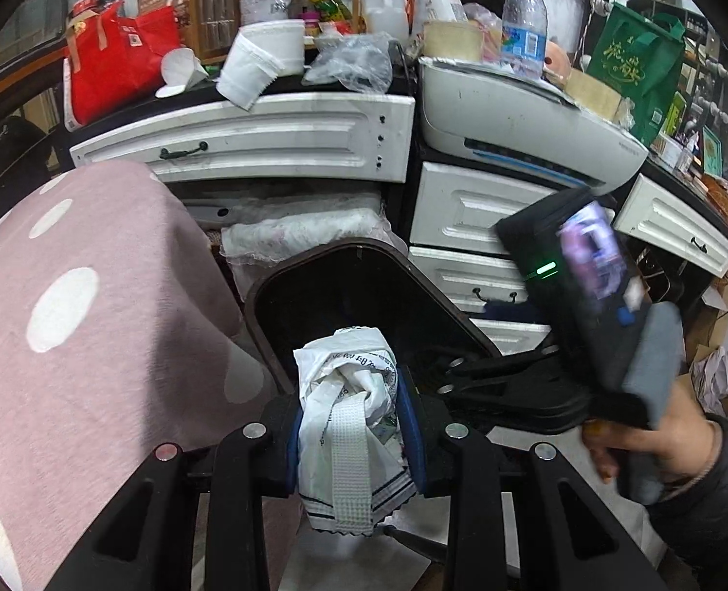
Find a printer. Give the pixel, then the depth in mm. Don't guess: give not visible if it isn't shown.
<526, 114>, 310 mm

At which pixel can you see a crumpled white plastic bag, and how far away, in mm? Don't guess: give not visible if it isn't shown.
<351, 410>, 86 mm

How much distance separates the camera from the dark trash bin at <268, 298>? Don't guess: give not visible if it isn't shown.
About 358 mm.

